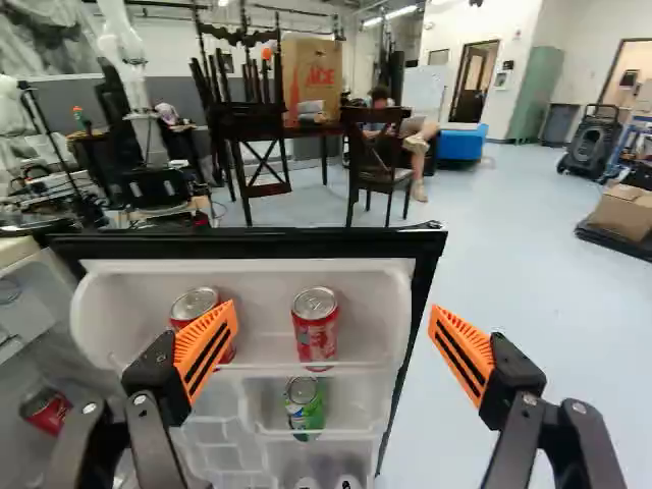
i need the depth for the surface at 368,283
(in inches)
approximately 12 in

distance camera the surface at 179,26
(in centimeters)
approximately 505 cm

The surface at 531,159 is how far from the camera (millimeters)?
approximately 4526 mm

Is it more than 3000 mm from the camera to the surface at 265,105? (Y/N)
N

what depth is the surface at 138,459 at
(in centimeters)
approximately 8 cm

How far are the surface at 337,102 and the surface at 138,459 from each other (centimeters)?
approximately 271 cm

